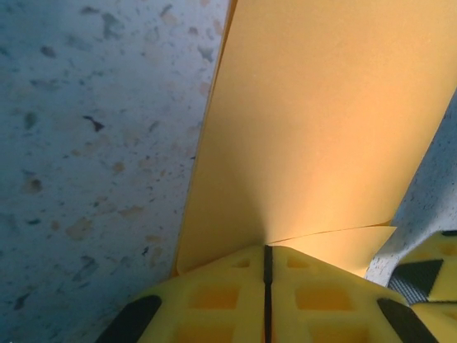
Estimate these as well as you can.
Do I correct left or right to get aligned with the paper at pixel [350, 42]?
I'd say right.
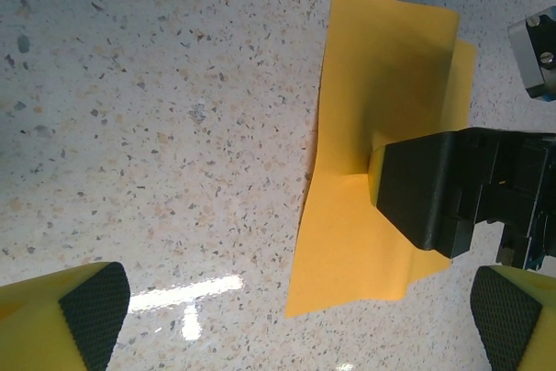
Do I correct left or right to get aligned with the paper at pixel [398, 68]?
I'd say right.
